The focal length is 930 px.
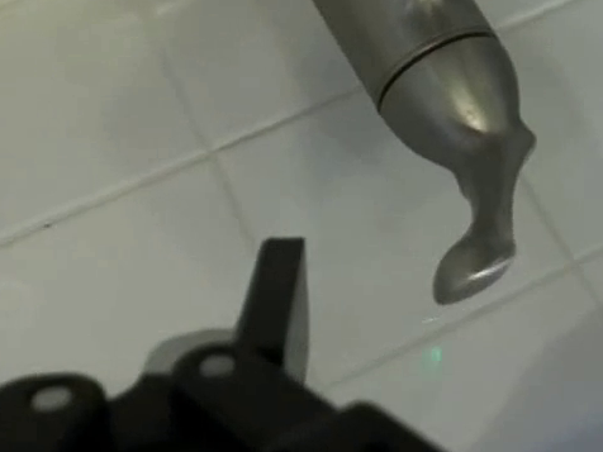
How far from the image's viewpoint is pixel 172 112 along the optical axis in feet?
1.338

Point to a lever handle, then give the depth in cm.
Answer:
[489, 200], 30.9 cm

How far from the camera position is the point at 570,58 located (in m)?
0.401

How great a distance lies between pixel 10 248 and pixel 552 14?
0.255m

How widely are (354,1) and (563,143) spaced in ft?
0.394

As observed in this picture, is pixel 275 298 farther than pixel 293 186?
No

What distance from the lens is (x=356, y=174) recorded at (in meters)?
0.390

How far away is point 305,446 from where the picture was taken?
3.71 inches

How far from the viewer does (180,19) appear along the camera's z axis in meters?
0.425

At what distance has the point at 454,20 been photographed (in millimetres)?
315

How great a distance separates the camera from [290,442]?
0.312ft

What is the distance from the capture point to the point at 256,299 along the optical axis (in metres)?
0.136

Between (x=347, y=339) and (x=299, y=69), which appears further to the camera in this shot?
(x=299, y=69)

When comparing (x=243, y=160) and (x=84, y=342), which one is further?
(x=243, y=160)

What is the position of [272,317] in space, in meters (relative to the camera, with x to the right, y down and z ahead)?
(-0.004, 0.013, 0.131)

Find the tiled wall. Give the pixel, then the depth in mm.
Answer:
(79, 236), 390 mm

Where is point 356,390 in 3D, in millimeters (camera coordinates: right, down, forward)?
(22, 62, 358)

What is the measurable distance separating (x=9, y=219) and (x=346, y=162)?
0.140 metres

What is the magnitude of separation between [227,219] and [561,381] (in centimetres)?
14.8
